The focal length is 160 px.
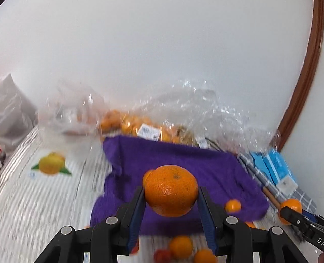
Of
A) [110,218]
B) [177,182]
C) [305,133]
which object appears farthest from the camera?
[305,133]

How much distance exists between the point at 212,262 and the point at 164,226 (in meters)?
0.09

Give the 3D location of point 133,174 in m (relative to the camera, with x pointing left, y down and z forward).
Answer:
(0.056, 0.082, 0.290)

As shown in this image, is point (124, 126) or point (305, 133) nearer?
point (124, 126)

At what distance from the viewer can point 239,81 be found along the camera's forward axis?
509 millimetres

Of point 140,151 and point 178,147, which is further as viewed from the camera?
point 178,147

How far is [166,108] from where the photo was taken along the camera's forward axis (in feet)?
1.57

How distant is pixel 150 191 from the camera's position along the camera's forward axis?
0.345ft

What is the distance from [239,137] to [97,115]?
0.49 m

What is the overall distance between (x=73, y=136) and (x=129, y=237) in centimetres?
33.6

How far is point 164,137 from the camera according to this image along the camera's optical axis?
0.42 metres

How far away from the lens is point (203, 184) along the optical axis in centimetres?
32.5

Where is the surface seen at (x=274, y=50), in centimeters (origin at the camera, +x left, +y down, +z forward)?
(-45.1, -35.5, 45.7)

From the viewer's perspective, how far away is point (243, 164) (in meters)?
0.40

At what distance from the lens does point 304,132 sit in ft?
1.68

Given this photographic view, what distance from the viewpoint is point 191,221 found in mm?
192

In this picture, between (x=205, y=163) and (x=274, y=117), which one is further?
(x=274, y=117)

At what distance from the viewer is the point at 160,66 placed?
1.481 ft

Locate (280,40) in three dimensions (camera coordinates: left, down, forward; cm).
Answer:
(-48.2, -40.9, 43.5)

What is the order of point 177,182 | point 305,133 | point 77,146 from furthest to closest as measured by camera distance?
1. point 305,133
2. point 77,146
3. point 177,182

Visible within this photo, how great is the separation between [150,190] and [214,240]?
5.7cm

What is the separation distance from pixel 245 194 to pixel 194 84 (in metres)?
0.36

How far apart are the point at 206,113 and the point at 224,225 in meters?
0.46
